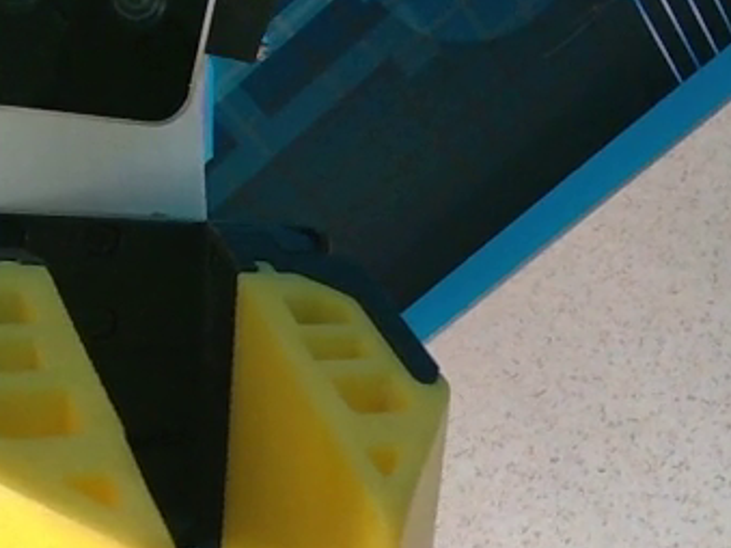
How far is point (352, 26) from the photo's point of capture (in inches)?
25.28

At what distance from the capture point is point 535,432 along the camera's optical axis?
1.691 ft

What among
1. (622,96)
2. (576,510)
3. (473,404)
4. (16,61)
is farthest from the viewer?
(622,96)

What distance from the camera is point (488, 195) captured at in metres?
0.717

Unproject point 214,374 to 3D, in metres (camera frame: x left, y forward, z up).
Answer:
(0.028, 0.157, -0.019)

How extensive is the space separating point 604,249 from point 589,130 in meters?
0.151

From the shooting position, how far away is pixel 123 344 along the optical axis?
0.518ft

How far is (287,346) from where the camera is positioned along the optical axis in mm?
130

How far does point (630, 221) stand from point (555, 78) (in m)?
0.148

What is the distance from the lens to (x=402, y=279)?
0.733 m

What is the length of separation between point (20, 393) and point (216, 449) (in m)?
0.058

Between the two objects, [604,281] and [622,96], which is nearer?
[604,281]

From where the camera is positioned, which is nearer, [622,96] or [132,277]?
[132,277]

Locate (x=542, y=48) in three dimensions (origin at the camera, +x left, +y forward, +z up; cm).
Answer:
(-13.9, 67.6, 17.5)

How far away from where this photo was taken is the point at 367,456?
0.365 ft

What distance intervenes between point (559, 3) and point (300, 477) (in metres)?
0.612

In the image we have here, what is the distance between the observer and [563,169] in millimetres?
721

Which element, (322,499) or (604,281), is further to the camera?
(604,281)

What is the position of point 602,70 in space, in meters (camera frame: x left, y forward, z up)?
(-0.192, 0.692, 0.164)

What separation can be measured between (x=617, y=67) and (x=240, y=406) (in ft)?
2.046

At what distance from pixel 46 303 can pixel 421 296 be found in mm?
627

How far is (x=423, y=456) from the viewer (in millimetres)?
113

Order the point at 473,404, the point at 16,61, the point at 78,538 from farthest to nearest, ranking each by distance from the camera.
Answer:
the point at 473,404, the point at 16,61, the point at 78,538
